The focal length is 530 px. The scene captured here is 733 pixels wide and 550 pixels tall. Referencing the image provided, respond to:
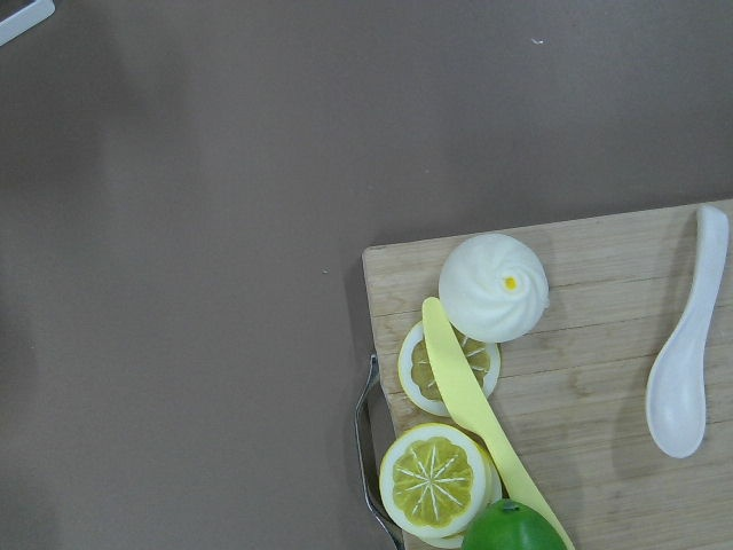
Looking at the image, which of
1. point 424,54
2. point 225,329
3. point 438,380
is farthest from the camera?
point 424,54

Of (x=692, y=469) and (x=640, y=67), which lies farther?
(x=640, y=67)

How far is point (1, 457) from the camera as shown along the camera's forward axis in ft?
0.996

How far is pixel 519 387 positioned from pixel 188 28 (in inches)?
11.70

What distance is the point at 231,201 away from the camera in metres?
0.324

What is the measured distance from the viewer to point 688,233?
32.3 cm

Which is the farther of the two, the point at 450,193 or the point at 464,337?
the point at 450,193

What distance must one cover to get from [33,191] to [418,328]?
24.3 cm

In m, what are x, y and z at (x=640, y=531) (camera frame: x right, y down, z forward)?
(0.158, 0.146, 0.306)

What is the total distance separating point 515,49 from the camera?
1.123 feet

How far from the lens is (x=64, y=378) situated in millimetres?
309

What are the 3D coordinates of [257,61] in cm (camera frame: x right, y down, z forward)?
(-6.9, -13.5, 33.2)

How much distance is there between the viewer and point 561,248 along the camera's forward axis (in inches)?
12.48

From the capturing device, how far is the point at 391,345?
0.305 m

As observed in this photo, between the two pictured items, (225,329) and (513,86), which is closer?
(225,329)

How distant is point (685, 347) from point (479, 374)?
0.119 metres

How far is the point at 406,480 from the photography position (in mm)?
283

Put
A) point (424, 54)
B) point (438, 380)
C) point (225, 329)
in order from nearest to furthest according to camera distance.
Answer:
point (438, 380), point (225, 329), point (424, 54)

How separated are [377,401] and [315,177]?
0.142 metres

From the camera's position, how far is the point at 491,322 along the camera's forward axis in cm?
27.7

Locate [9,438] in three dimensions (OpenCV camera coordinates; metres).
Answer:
(-0.206, 0.092, 0.305)

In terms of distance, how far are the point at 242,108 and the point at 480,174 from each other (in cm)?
15.4

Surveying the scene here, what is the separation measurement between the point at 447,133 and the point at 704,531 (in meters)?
0.282
